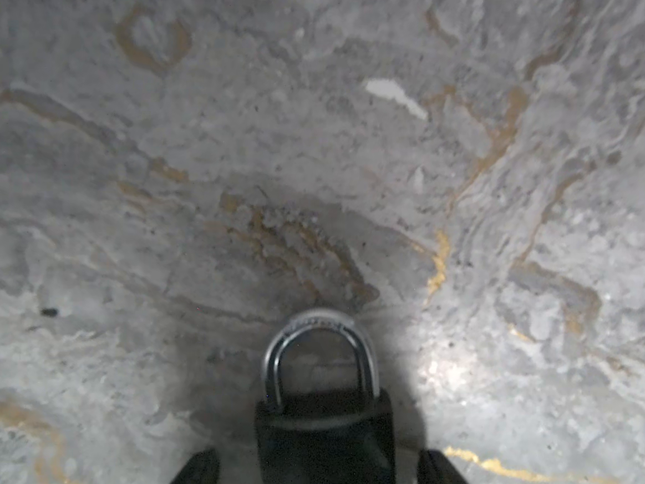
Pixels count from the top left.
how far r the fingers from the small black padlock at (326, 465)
~1.3 centimeters

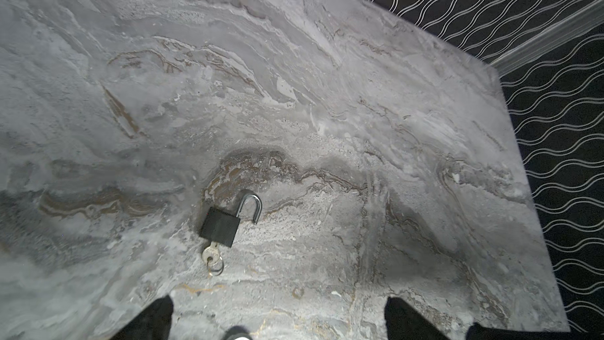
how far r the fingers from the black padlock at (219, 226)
~13.2 centimeters

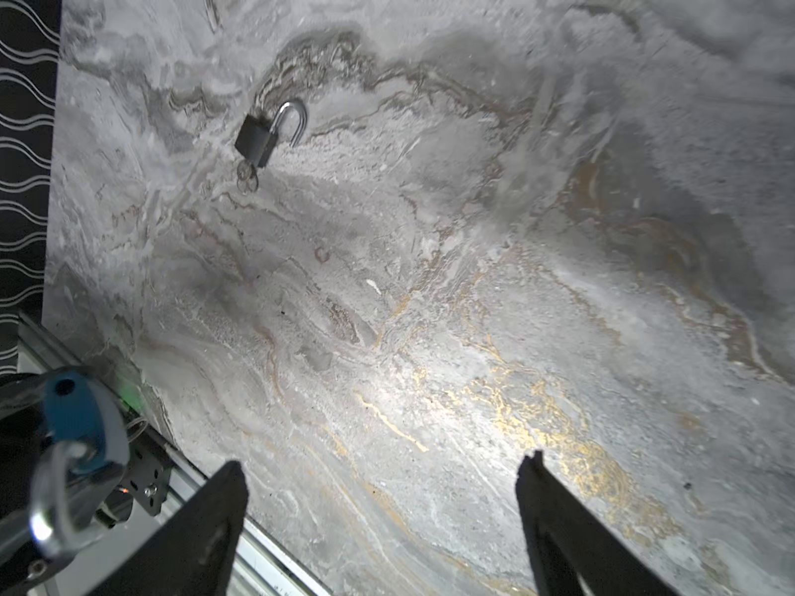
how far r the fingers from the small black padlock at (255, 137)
~26.3 centimeters

